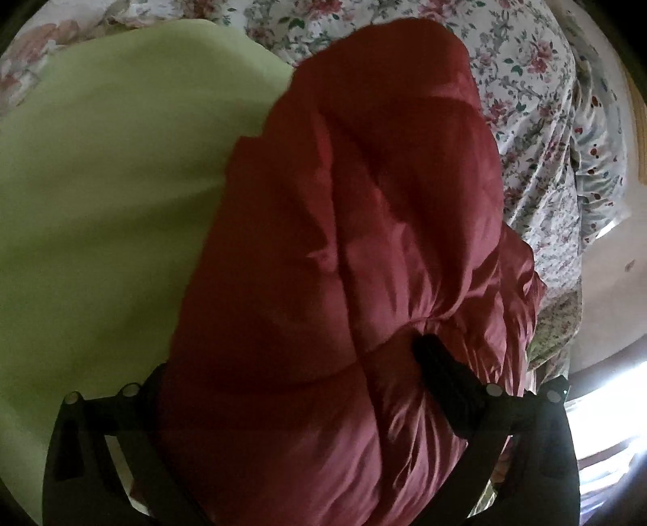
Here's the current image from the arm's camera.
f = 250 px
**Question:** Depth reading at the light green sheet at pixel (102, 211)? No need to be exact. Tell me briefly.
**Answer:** Roughly 9 centimeters.

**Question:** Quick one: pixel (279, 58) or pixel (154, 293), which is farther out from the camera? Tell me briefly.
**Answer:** Pixel (279, 58) is the farther one.

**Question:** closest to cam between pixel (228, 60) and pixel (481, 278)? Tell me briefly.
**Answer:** It's pixel (481, 278).

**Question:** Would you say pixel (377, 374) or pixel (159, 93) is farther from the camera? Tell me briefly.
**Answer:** Pixel (159, 93) is the farther one.

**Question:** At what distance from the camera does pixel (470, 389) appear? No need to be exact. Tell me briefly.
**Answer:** Around 7 centimeters.

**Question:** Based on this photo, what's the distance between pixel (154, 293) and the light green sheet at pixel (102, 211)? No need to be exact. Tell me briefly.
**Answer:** roughly 5 centimeters

